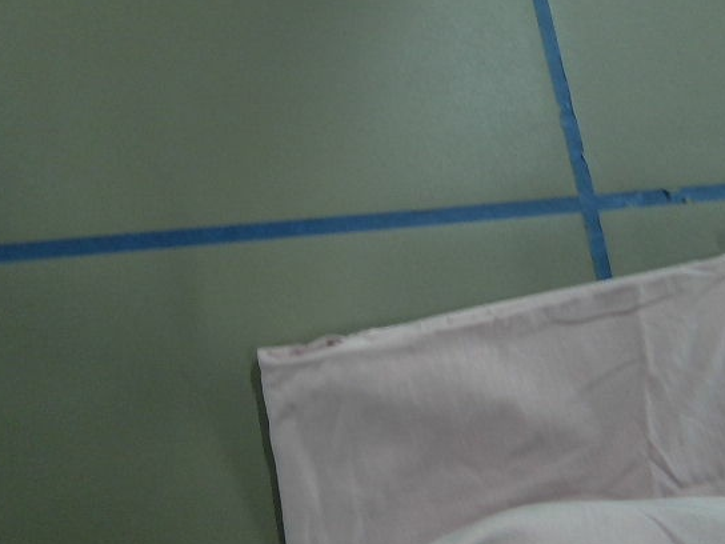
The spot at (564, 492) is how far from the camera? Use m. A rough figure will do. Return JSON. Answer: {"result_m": 0.31}
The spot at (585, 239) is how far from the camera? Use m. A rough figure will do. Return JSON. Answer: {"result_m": 0.35}
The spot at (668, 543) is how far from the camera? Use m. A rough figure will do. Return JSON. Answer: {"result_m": 0.29}
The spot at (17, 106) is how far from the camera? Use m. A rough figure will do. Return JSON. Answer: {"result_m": 0.35}
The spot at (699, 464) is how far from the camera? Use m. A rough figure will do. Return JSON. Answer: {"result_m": 0.32}
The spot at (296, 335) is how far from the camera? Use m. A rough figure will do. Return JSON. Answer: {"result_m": 0.33}
